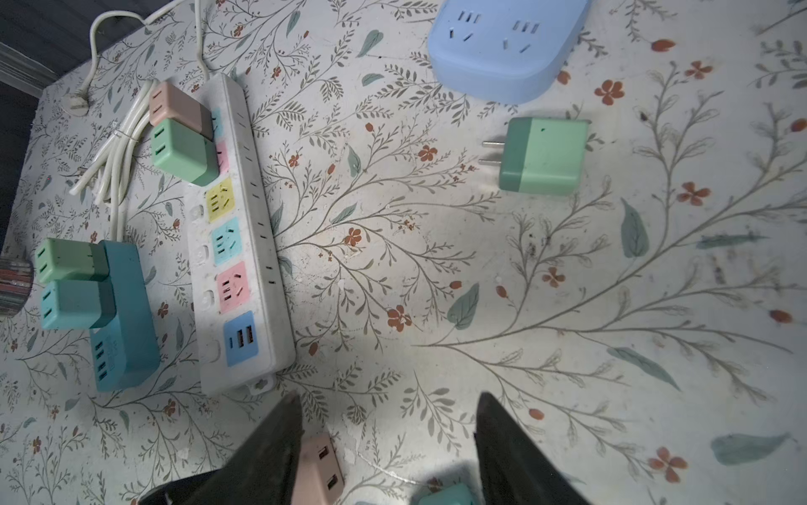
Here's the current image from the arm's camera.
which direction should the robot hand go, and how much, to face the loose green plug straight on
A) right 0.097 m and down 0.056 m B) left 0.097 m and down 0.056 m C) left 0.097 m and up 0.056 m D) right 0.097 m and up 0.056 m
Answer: D) right 0.097 m and up 0.056 m
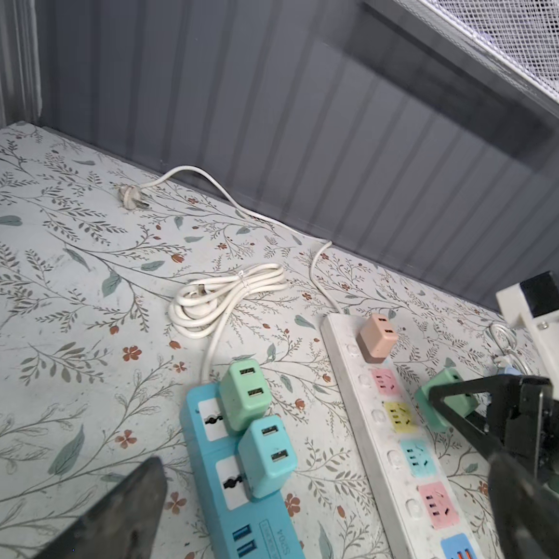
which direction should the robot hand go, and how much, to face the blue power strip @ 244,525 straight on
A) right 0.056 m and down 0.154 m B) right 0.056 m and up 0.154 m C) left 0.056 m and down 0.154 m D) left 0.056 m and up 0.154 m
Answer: C) left 0.056 m and down 0.154 m
